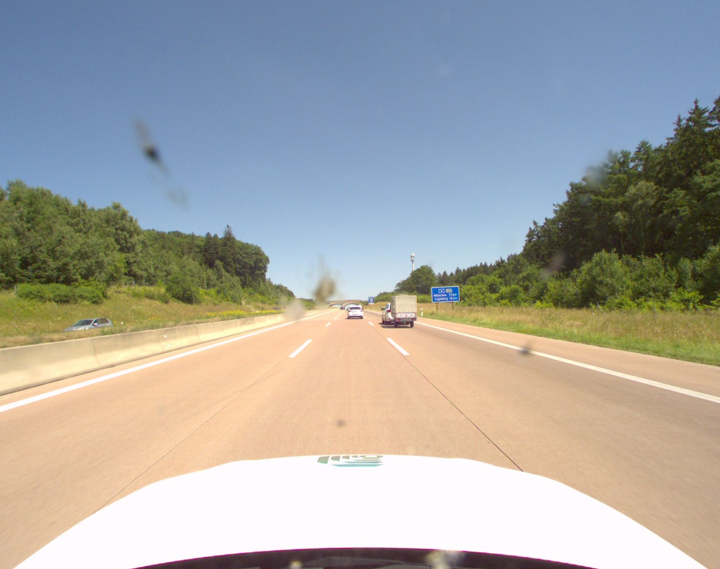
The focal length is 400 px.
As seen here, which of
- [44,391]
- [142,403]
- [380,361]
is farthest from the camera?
[380,361]

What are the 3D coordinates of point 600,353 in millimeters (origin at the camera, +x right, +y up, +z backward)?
(6899, -1994, -11848)

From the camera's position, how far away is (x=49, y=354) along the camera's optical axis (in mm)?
8568

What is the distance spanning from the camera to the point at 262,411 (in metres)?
5.81

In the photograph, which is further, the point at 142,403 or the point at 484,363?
the point at 484,363

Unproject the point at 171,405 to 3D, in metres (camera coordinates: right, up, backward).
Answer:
(-2.96, -1.88, -6.14)

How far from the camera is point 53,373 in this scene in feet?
27.6

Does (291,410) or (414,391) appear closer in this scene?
(291,410)

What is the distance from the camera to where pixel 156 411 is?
589cm

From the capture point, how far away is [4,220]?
51.2m

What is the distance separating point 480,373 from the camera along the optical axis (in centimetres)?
877

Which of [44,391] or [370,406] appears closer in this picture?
[370,406]

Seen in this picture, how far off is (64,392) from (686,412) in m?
10.1

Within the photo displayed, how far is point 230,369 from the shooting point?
9.74 meters

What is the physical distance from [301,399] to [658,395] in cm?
572

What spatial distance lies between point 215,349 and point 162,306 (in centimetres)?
6290

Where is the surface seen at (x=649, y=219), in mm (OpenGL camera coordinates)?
(40828, 8985, -59360)

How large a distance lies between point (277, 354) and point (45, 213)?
60.9m

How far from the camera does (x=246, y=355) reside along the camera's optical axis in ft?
41.4

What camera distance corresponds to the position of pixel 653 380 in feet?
25.7

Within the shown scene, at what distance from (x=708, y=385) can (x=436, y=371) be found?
15.7 feet

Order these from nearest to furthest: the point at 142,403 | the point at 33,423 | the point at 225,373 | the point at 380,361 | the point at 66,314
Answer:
the point at 33,423
the point at 142,403
the point at 225,373
the point at 380,361
the point at 66,314

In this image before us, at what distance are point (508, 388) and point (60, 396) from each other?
26.3 ft
